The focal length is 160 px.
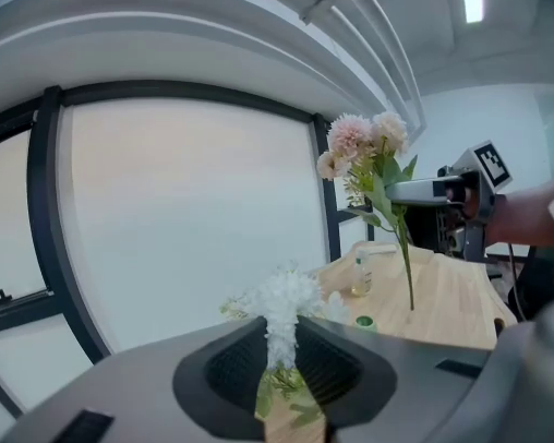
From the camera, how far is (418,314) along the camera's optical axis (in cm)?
33.6

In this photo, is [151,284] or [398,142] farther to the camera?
[151,284]

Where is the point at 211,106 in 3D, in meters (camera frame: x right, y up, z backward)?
(-0.365, 0.649, -0.795)

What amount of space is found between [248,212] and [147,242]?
1.772 ft

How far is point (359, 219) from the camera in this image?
1.79 metres

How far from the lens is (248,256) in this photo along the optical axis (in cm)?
94.0

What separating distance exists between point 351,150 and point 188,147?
810mm

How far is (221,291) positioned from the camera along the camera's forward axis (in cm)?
83.0

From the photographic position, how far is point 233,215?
889mm

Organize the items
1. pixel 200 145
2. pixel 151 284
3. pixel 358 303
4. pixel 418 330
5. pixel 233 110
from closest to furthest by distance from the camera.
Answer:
1. pixel 418 330
2. pixel 358 303
3. pixel 151 284
4. pixel 200 145
5. pixel 233 110

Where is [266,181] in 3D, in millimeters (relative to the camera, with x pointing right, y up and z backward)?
(-65, 252, -1028)

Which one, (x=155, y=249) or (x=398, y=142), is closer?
(x=398, y=142)

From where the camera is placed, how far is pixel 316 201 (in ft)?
4.42

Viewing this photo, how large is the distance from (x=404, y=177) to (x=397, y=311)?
1.370ft

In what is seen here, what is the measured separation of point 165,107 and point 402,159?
3018 millimetres

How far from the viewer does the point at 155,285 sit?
623 mm

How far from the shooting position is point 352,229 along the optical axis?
5.464ft

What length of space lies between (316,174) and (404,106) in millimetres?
1383

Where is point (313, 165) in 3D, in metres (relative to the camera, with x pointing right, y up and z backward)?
(0.302, 0.471, -1.329)

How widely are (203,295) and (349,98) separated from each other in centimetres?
168.4

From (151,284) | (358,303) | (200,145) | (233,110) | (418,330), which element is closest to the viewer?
(418,330)

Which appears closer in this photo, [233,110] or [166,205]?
[166,205]

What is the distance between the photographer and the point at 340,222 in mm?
1457
